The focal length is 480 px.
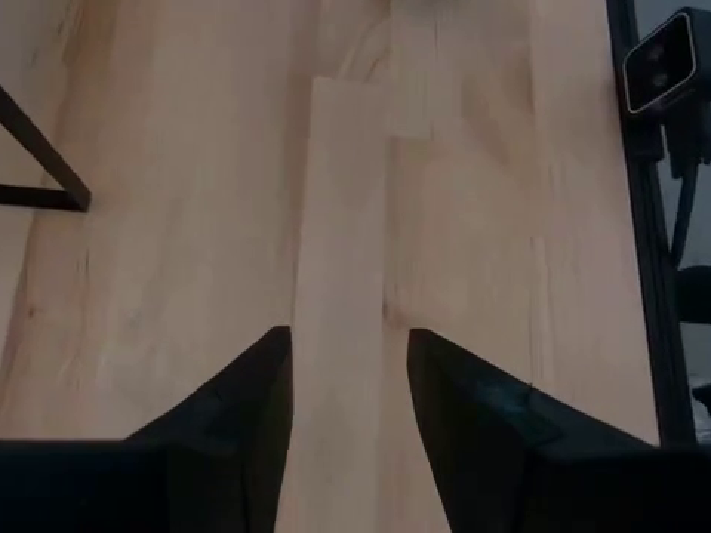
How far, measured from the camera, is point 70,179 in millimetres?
216

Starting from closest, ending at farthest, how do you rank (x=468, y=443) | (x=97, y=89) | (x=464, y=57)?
(x=468, y=443)
(x=97, y=89)
(x=464, y=57)

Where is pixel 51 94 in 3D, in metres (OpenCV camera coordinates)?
(-0.169, -0.096, 0.252)

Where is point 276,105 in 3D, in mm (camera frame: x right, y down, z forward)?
(-46, -93, 275)

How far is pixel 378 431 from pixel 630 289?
167 millimetres

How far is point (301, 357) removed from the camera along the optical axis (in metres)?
0.240

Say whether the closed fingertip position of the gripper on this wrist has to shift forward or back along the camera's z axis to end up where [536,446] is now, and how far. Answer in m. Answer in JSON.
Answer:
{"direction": "back", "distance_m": 0.049}

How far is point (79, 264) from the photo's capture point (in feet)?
0.757

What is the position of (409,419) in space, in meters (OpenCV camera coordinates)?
(0.026, 0.077, 0.242)

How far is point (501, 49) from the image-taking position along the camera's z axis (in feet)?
1.034

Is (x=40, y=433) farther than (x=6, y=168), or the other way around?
(x=6, y=168)

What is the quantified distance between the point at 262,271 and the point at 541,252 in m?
0.157

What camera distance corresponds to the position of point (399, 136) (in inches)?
11.20

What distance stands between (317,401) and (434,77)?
20.5 centimetres

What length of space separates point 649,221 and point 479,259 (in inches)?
4.33

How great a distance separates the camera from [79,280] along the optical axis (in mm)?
229

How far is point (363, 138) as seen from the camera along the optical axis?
280 millimetres

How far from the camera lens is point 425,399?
0.096 m

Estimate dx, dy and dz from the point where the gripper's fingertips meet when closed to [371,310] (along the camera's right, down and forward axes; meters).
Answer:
(0.007, 0.003, 0.143)

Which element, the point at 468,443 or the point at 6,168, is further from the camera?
the point at 6,168

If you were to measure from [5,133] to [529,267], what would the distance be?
0.296 metres

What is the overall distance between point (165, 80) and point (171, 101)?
0.046ft

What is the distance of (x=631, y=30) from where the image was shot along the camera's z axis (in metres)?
0.335

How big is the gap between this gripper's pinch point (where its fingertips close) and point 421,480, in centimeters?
15.4

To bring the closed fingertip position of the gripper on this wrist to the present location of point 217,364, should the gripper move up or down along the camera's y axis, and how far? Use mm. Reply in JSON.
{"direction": "down", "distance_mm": 28}

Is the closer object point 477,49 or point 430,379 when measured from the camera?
point 430,379

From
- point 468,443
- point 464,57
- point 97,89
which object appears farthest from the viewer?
point 464,57
